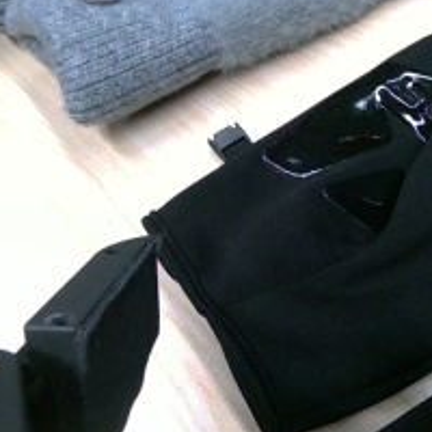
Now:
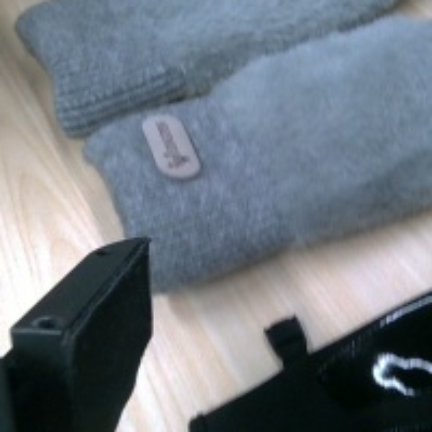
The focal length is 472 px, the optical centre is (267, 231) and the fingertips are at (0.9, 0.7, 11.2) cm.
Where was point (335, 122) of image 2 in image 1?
out of view
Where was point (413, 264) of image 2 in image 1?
[345, 68]
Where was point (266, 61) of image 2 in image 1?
out of view
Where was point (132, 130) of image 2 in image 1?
out of view
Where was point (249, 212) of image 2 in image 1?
[172, 23]
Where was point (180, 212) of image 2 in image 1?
[103, 24]
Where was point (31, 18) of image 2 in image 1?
out of view
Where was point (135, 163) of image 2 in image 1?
out of view
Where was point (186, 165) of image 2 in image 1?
out of view
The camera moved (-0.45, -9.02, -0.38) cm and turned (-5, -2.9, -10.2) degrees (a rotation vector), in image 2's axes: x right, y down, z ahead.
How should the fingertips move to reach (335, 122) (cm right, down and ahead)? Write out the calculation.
Same point in image 1: out of view, so can't triangulate
Estimated depth ~ 18.1 cm
Right of the camera = (x - centre x) * depth / focal length = (335 - 267) * 18.1 / 472 = 2.6 cm
Down from the camera = (y - centre y) * depth / focal length = (122 - 231) * 18.1 / 472 = -4.2 cm
Offset = (right, down, depth) - fingertips = (2.6, -4.2, 18.1) - (0.9, 0.7, 11.2) = (1.7, -4.9, 6.9) cm
If I closed now, would that point be between the fingertips? no
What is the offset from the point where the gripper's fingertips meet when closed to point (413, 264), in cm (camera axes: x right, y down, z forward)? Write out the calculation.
Same point in image 1: (345, 68)
Lens distortion: small
Without the rotation = (345, 68) rotated by (5, 2.9, 10.2) degrees = (406, 38)
Parallax in y = 38 - 264 = -226 px
Pixels from centre = 38 - 231 = -193 px
Depth = (focal length * move down - pixels from centre * move ahead) / parallax = (472 * (-9.02) - (-193) * (-0.38)) / (-226) = (-4257.44 - 73.34) / (-226) = -4330.78 / (-226) = 19.2 cm
Right of the camera = (x - centre x) * depth / focal length = (413 - 267) * 19.2 / 472 = 5.9 cm
Down from the camera = (y - centre y) * depth / focal length = (264 - 231) * 19.2 / 472 = 1.3 cm
Offset = (right, down, depth) - fingertips = (5.9, 1.3, 19.2) - (0.9, 0.7, 11.2) = (5.0, 0.6, 8.0) cm
If I closed now, would that point be between the fingertips? no
